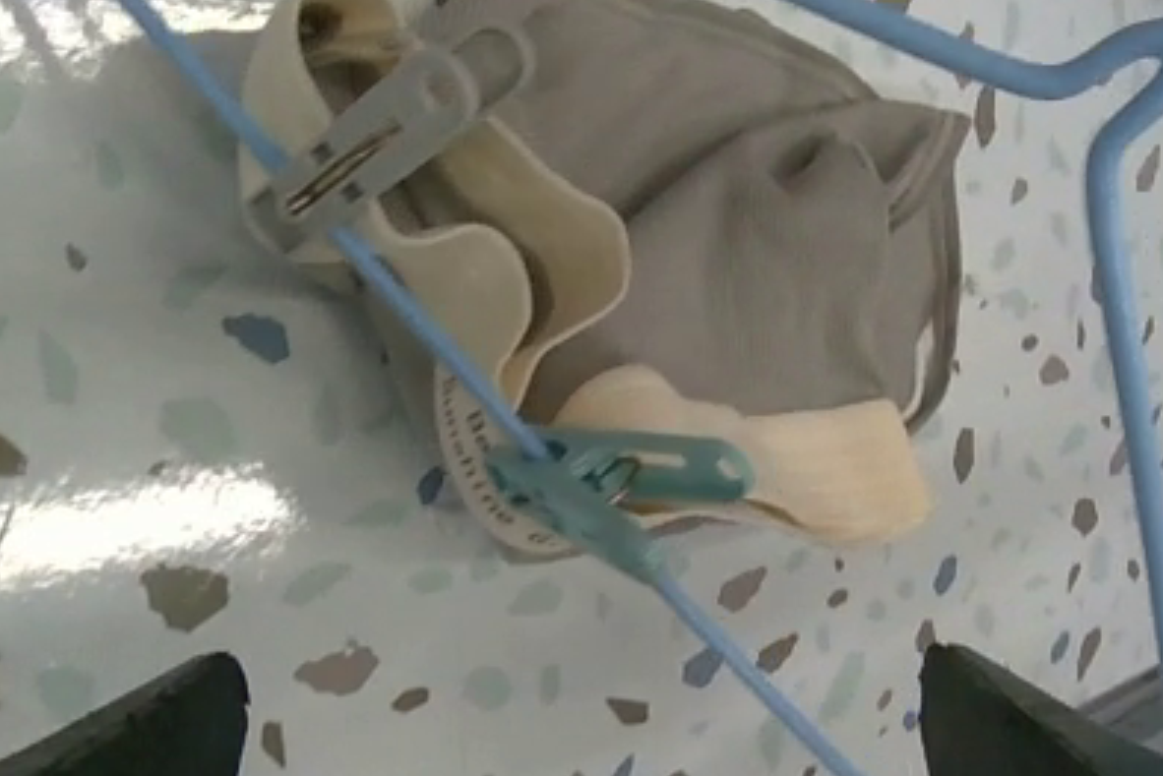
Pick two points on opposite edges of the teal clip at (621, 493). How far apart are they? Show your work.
Physical span ≈ 2.5 cm
Endpoints: (621, 432), (621, 570)
Apparent span = 570 - 432 = 138 px
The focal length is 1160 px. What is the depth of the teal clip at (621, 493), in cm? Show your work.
Distance = focal length · physical span / apparent span = 1160 · 2.5 / 138 = 21.0 cm
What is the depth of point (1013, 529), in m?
0.46
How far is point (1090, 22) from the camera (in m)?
0.43
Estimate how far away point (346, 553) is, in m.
0.27
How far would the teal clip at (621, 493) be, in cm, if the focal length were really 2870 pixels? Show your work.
Distance = focal length · physical span / apparent span = 2870 · 2.5 / 138 = 52.0 cm
